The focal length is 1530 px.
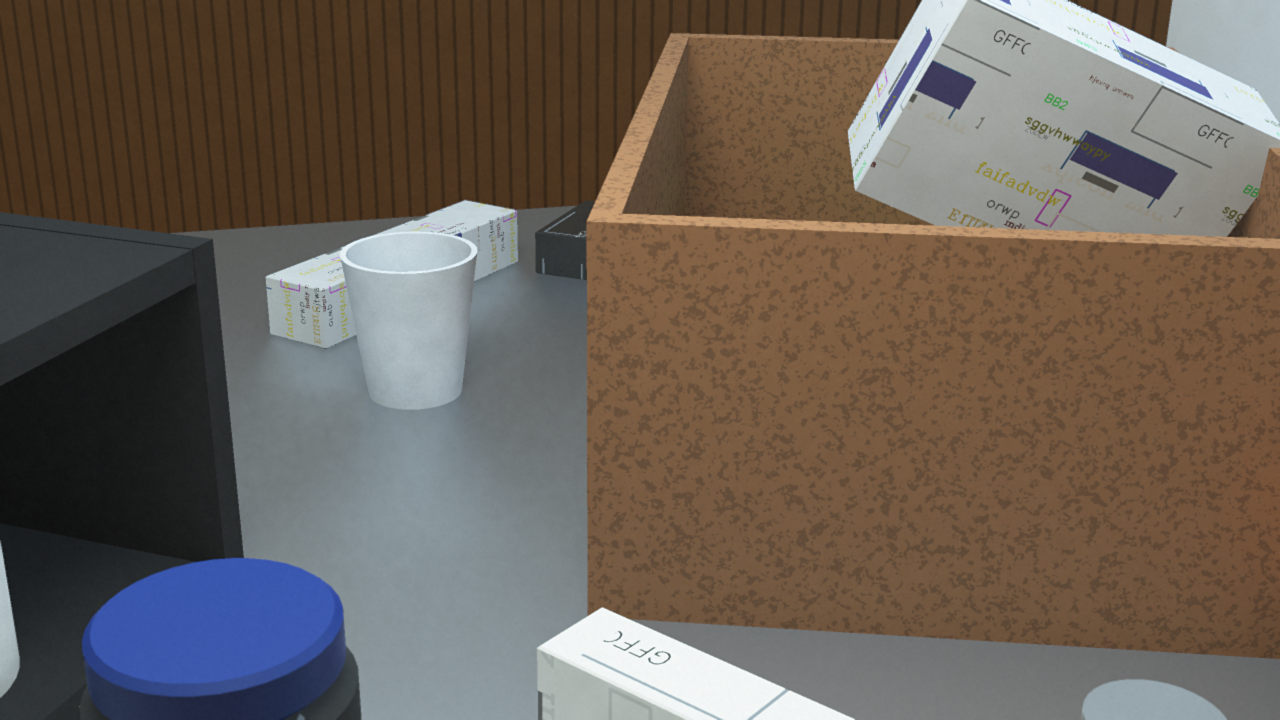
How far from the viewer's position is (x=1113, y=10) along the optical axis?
113.94 inches

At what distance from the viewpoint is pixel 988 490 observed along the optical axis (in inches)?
23.44

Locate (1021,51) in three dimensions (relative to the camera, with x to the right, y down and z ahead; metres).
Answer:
(0.166, -0.135, 0.669)

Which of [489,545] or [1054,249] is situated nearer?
[1054,249]

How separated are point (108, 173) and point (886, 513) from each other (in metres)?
3.046

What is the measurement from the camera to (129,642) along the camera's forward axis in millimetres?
360

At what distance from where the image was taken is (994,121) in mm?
688

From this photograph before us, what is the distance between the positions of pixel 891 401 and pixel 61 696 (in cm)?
32.4

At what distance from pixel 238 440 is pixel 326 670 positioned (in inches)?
17.58

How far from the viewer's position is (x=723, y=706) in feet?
1.632

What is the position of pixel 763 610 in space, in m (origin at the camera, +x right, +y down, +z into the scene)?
(0.050, 0.102, 0.625)

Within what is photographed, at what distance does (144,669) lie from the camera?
34.9 centimetres

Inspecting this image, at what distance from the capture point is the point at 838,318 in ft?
1.887

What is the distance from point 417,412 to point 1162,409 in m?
0.402

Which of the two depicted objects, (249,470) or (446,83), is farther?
(446,83)

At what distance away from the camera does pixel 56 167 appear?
3354 mm

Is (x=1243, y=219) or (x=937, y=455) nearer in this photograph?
(x=937, y=455)
